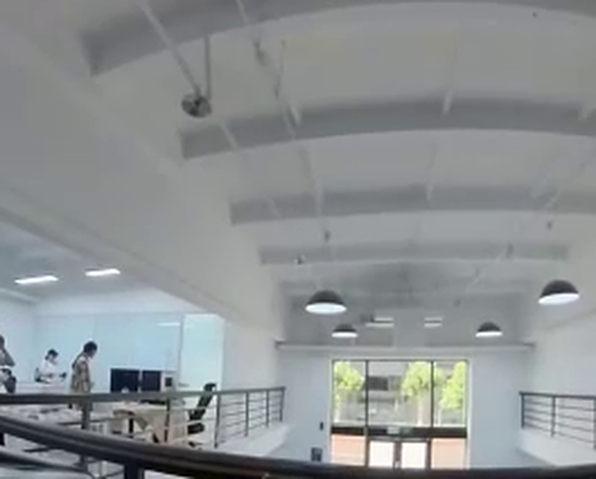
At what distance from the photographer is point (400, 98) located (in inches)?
129.09

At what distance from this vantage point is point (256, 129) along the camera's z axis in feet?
11.764

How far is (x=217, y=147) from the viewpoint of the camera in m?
3.646

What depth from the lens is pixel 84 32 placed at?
2238mm

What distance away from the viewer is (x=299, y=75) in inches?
118.54

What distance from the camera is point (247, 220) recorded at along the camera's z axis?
15.785 feet

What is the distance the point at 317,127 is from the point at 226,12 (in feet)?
4.794

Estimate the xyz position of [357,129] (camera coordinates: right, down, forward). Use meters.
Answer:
(0.582, -1.080, 3.418)

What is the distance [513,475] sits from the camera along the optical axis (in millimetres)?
627

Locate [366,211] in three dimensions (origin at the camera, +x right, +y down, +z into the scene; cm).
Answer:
(90.0, -38.1, 458.0)

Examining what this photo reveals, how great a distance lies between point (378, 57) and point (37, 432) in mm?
3312

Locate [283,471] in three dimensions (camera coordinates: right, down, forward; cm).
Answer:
(-3.1, 56.3, 71.8)

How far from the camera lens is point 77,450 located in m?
0.833

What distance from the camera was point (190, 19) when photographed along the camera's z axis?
2295mm

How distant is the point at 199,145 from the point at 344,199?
78.44 inches
